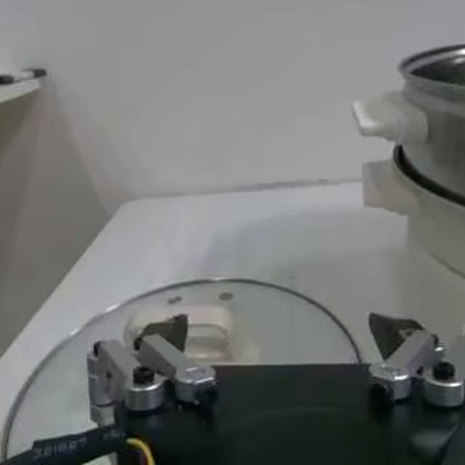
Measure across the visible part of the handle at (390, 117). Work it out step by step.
Real size ≈ 5.0 cm
Edge pixels: (355, 117), (425, 117)
Size in pixels = 425 - 355 = 70 px
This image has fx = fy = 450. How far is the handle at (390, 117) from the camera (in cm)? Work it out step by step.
Distance from the camera = focal length · real size / size in pixels = 450 · 5.0 / 70 = 32.1 cm
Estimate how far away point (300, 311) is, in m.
0.433
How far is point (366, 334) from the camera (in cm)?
40.2
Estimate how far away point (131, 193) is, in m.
0.754
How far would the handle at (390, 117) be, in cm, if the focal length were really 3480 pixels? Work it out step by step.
Distance from the camera = focal length · real size / size in pixels = 3480 · 5.0 / 70 = 248.6 cm
